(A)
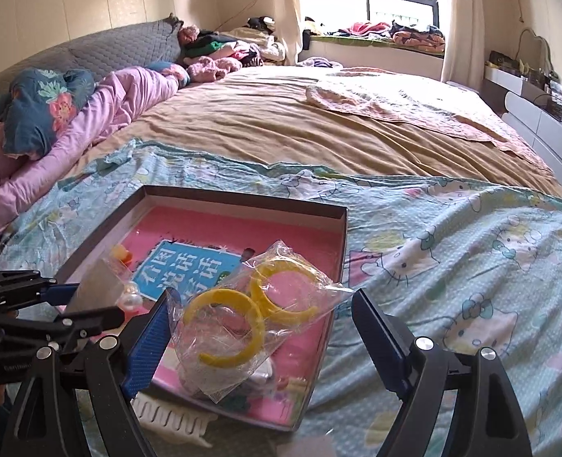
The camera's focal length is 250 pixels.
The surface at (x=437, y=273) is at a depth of 22 cm.
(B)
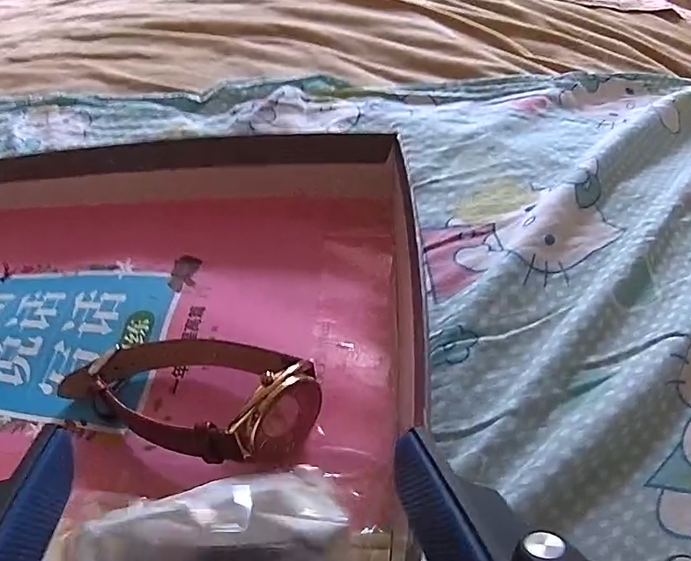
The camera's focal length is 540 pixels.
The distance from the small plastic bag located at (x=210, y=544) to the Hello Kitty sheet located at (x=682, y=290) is 21 cm.
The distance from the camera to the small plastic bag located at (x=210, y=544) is 12 cm.
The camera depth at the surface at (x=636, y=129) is 29 cm.
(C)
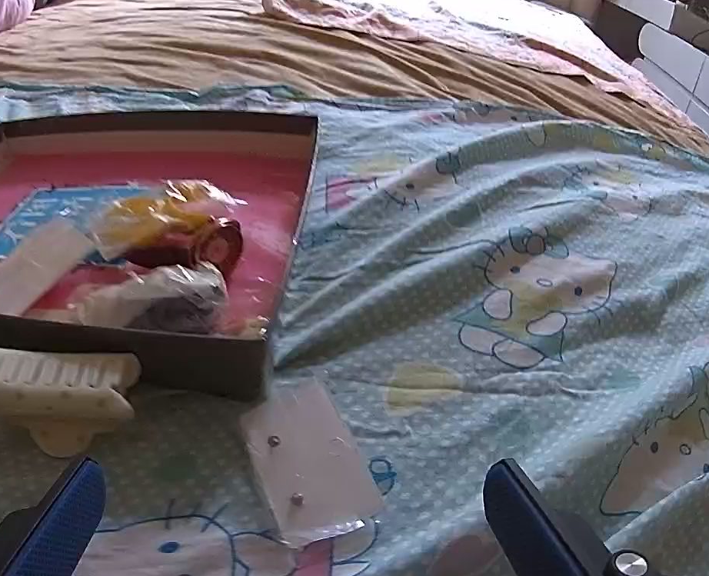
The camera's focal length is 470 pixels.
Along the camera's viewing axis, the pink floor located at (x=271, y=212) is 30 cm out.
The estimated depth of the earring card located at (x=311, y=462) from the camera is 18 cm.
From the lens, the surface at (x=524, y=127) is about 41 cm away.
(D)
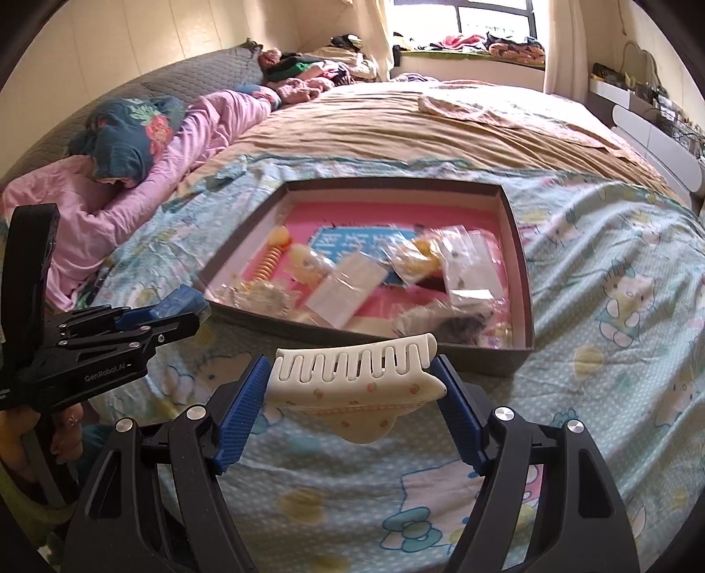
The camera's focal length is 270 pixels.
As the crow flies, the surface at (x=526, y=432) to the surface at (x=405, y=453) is 11 cm.
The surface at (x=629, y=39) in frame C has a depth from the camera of 182 cm.
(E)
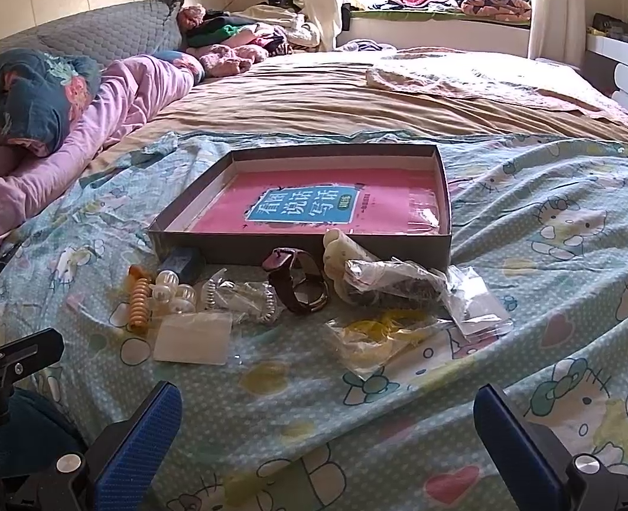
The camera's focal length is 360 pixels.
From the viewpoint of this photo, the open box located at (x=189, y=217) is 43 cm away.
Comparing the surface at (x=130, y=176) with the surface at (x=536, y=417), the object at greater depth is the surface at (x=130, y=176).
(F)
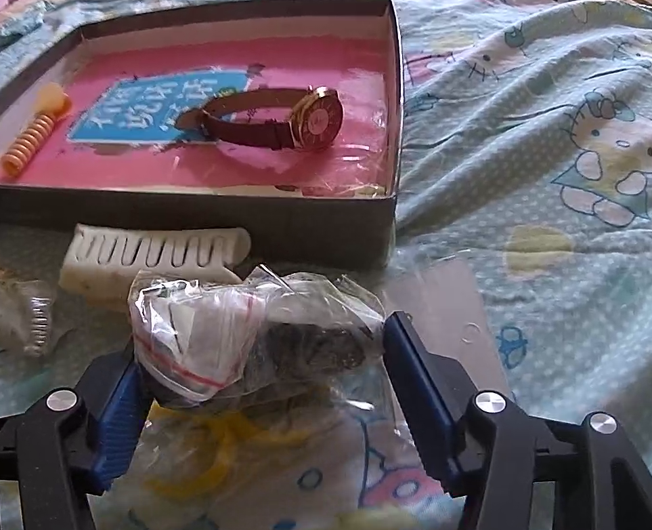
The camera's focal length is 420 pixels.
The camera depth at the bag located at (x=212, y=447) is 13 cm.
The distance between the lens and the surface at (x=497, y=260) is 17 cm.
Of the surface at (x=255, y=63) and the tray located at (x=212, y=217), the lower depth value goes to the tray located at (x=212, y=217).
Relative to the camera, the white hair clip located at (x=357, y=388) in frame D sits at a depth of 10 cm.
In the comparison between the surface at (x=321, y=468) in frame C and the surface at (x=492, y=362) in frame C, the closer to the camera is the surface at (x=321, y=468) in frame C.
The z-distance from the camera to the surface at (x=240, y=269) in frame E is 35 cm.
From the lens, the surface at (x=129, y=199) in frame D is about 46 cm away.
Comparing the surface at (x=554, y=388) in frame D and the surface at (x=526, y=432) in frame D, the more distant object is the surface at (x=554, y=388) in frame D.
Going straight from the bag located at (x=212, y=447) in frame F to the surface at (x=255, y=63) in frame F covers 26 cm.
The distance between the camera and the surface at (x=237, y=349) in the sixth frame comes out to 11 cm.
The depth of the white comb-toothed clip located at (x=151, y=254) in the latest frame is 14 cm.
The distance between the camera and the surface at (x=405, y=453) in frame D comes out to 15 cm.
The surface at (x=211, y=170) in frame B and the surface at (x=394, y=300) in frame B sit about 12 cm from each other.
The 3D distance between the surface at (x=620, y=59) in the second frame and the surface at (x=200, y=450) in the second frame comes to 48 cm.
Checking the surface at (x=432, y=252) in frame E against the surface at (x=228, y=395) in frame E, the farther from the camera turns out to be the surface at (x=432, y=252) in frame E.
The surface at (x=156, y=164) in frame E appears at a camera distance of 66 cm.
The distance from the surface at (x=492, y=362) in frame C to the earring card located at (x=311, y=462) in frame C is 11 cm.
